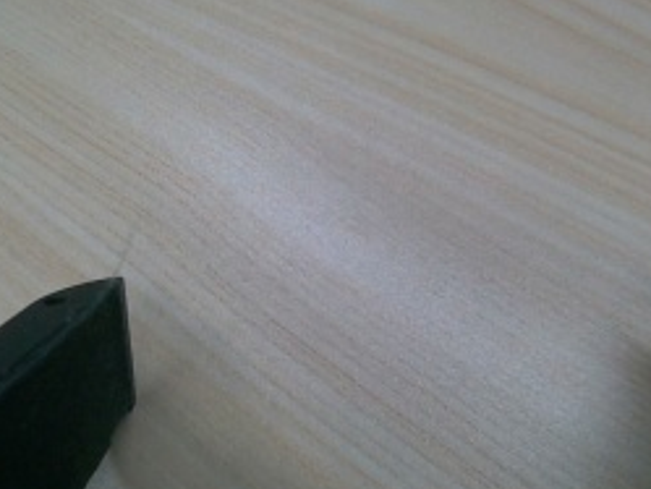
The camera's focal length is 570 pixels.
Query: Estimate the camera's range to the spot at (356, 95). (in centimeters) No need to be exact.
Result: 13 cm
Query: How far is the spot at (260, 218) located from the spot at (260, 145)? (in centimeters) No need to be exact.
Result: 2 cm
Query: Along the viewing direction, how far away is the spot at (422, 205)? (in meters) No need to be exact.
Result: 0.11 m
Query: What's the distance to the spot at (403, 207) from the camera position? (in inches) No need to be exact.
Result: 4 in
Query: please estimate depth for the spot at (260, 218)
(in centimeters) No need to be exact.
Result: 11 cm
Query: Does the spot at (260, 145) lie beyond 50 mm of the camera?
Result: yes
